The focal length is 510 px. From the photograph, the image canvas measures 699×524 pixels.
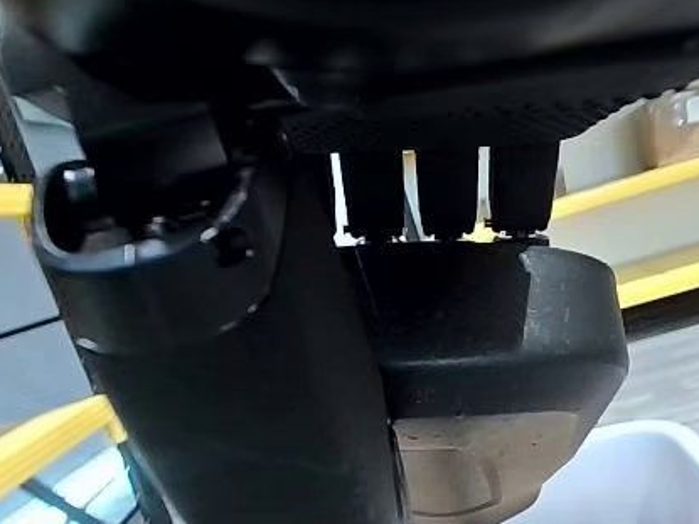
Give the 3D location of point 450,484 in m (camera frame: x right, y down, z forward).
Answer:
(0.020, 0.045, 0.102)

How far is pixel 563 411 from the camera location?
0.082 meters

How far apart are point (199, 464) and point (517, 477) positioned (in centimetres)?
6.7

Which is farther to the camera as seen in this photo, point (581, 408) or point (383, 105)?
point (581, 408)

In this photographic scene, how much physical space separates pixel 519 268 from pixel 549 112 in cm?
3.3

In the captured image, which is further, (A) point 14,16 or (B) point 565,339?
(B) point 565,339

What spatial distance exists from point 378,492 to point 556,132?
2.60 inches

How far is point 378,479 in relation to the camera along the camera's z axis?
76 mm

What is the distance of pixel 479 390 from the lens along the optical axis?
0.263 feet

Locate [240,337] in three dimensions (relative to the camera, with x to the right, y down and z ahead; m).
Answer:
(-0.013, 0.009, 0.063)

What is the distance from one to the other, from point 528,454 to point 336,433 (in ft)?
0.149

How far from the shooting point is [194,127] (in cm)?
5.9

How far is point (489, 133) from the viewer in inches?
3.44

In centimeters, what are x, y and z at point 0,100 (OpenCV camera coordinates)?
(-59.7, -27.8, 93.8)

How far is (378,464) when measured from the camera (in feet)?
0.250

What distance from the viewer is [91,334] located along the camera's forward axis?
0.205 feet

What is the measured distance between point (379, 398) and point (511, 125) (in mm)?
50

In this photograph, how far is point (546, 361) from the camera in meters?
0.080

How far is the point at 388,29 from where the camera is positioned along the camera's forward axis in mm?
49

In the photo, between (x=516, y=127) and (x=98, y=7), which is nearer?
(x=98, y=7)
